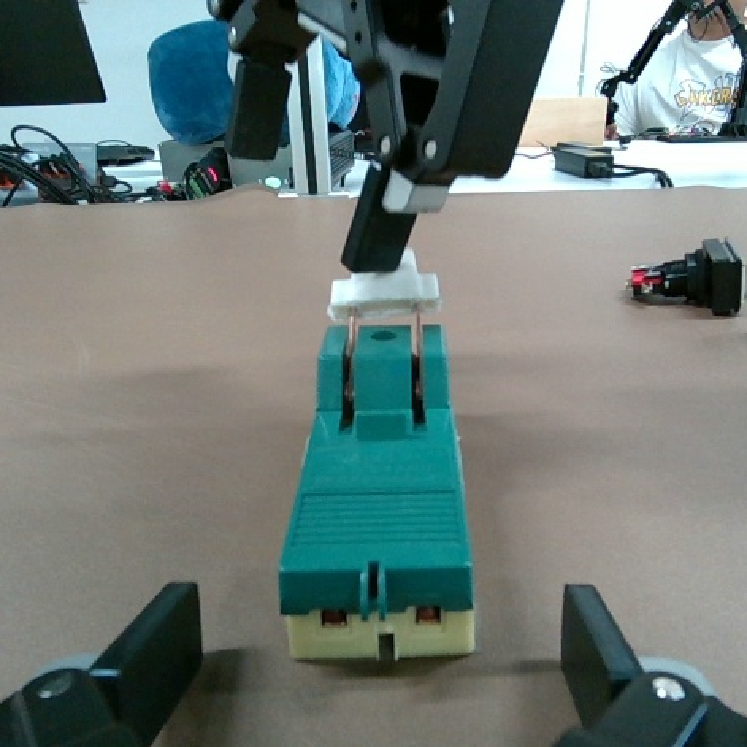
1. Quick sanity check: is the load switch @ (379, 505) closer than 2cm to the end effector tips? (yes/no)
No
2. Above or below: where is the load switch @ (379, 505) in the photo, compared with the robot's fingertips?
Above
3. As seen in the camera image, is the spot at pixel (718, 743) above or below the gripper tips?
Below
